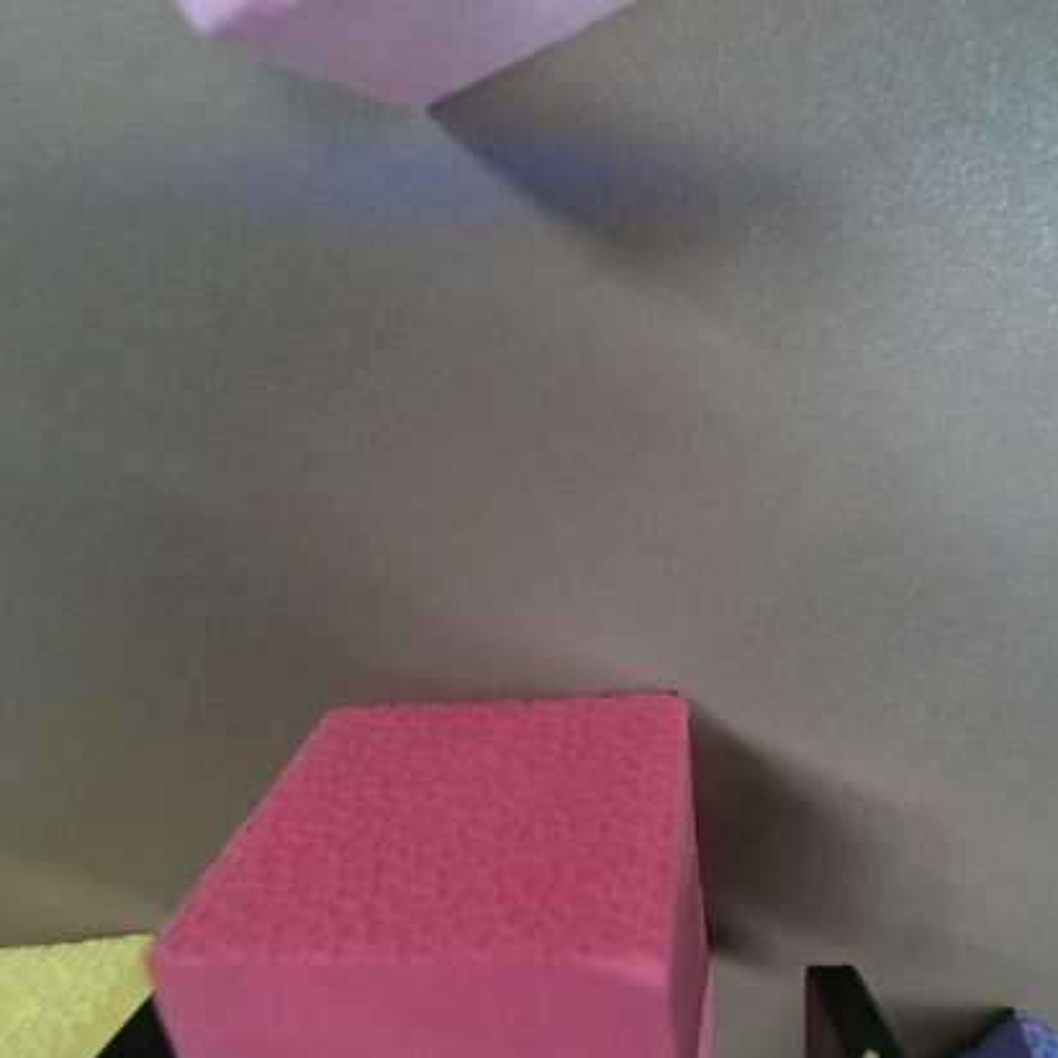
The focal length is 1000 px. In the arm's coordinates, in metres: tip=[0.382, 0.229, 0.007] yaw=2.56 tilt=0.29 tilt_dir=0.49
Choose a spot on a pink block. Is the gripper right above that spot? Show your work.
Pink block: pixel (430, 982)
Where the gripper would land: (529, 933)
Offset right in the picture ≈ 0.002 m
Offset up in the picture ≈ 0.042 m (measured in the arm's xy plane; from this camera angle, the point appears below the landing spot)
Picture right, in the arm's axes = (cos(yaw), sin(yaw)) = (cos(2.56), sin(2.56)) = (-0.836, 0.549)
Picture up, in the arm's axes = (-sin(yaw), cos(yaw)) = (-0.549, -0.836)
Move = offset right × picture right + offset up × picture up = 0.002 × (-0.836, 0.549) + 0.042 × (-0.549, -0.836) = (-0.025, -0.034) m
New position = tip + move = (0.382, 0.229) + (-0.025, -0.034) = (0.357, 0.195) m
Length of the move = √((-0.025)² + (-0.034)²) = 0.042 m
Lined up (within 0.02 m)? 0.042 ≥ 0.02, so no
